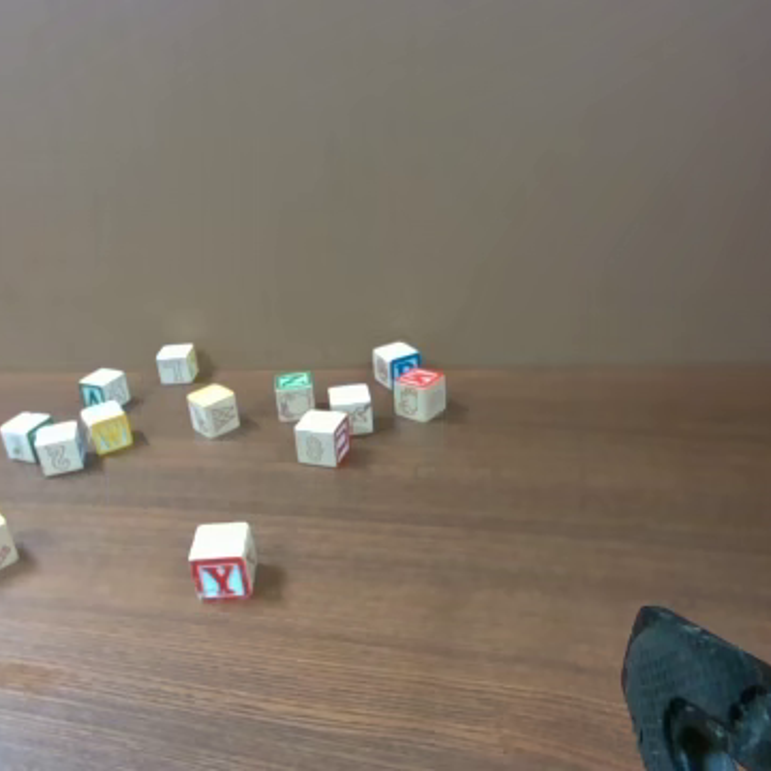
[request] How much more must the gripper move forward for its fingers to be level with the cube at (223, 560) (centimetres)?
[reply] I'd say 23.0cm.
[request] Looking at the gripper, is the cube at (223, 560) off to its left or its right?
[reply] Hmm, left.
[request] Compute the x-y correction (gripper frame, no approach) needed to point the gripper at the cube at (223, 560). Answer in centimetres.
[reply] The gripper should go 3.8cm left and 17.2cm down.
